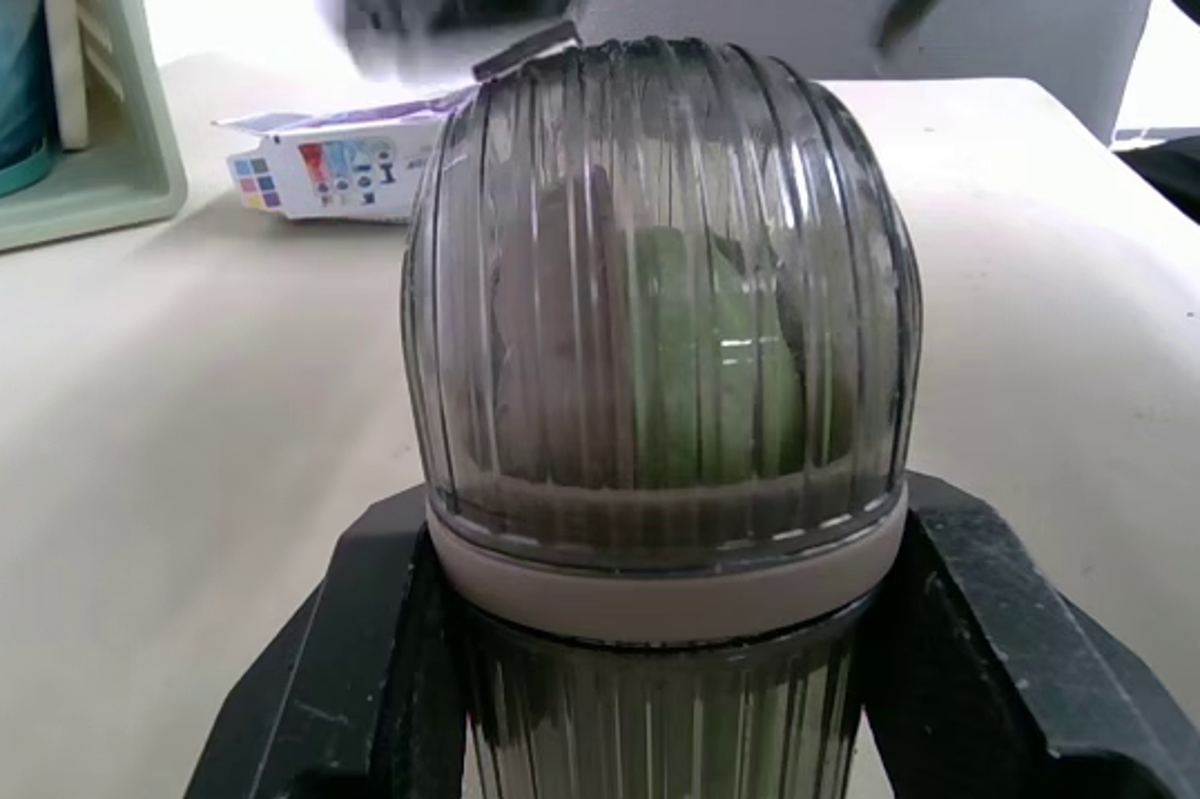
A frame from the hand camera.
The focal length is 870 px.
- Could you tell me the width of the green soap bar seen at 699,371, in mm? Roughly is fine. Tell me briefly.
- Approximately 11 mm.
- How long is the green soap bar seen at 699,371, in mm? Roughly is fine. Tell me briefly.
- About 17 mm, I think.
